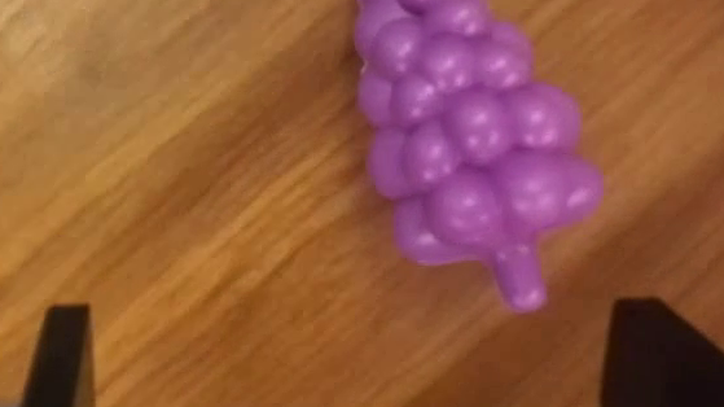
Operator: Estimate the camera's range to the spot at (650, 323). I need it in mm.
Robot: About 157 millimetres.
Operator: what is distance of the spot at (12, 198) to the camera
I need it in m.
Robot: About 0.217 metres.
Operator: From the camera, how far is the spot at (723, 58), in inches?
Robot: About 9.1 inches.
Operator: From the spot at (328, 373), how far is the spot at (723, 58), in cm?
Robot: About 11.4 centimetres.
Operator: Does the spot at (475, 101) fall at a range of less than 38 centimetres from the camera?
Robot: Yes.
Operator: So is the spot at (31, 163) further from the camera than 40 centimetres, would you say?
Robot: No.
